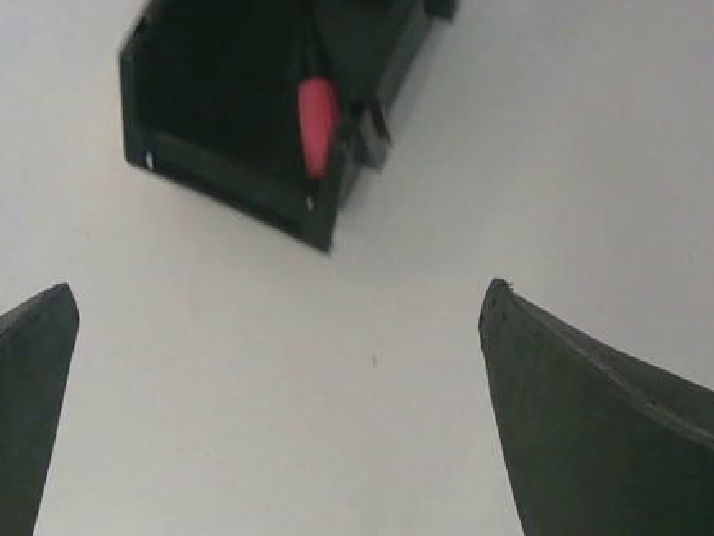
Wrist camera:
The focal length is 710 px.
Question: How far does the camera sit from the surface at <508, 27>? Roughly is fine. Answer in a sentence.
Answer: The surface at <508, 27> sits about 0.37m away.

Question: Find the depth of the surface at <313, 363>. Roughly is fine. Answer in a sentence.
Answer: Its depth is about 0.36m.

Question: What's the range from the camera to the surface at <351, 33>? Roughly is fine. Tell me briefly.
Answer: Roughly 0.37m.

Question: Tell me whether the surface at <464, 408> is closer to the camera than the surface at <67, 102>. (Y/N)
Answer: Y

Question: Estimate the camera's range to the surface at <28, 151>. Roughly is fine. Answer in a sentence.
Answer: I'd say 0.40m.

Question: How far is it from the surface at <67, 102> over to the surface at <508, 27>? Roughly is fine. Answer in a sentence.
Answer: They're about 0.25m apart.

